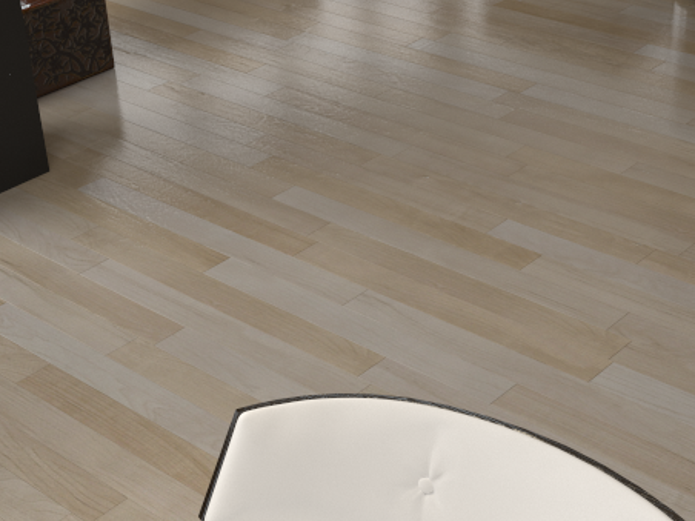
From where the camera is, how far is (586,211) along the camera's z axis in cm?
366

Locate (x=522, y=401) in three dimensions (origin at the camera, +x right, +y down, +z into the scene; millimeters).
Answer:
(376, 306, 2925)

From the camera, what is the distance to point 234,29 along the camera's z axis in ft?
16.3

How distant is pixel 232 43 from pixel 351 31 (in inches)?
16.8

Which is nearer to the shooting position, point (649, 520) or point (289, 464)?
point (649, 520)

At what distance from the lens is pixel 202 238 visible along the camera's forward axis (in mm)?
3612

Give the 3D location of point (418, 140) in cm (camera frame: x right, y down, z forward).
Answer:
(21, -36, 409)

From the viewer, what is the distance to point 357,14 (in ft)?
16.6

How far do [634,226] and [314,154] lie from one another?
3.25 ft

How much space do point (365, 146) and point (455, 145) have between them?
0.27 metres

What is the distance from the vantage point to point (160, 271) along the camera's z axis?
3.47 m

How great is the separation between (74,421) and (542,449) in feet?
4.85

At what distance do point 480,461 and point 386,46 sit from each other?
317cm

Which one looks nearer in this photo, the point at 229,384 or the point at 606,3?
the point at 229,384

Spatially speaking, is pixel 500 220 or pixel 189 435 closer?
pixel 189 435

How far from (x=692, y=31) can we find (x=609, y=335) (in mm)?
1987

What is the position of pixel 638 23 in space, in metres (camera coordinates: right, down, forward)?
(1.03, -0.84, 4.85)

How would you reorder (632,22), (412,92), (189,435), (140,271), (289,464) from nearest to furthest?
1. (289,464)
2. (189,435)
3. (140,271)
4. (412,92)
5. (632,22)

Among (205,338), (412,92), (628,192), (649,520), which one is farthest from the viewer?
(412,92)

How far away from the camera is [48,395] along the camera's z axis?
119 inches

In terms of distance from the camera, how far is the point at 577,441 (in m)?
2.80

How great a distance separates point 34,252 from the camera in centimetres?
358

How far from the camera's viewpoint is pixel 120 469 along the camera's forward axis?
278 cm
